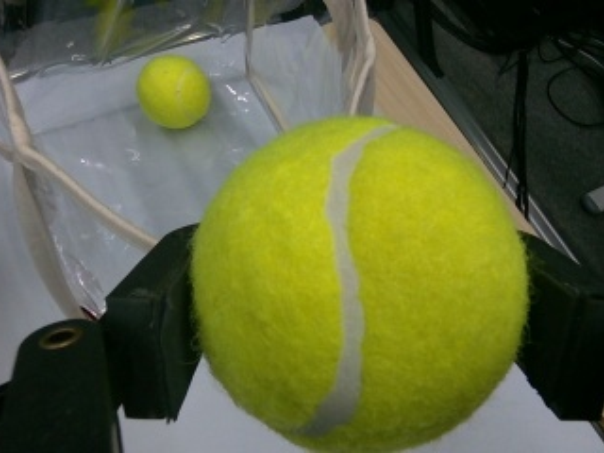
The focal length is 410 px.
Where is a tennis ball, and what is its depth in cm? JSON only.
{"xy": [172, 87], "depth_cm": 36.2}
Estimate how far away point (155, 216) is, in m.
0.370
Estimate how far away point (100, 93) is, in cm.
39.9
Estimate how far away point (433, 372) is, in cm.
6.0
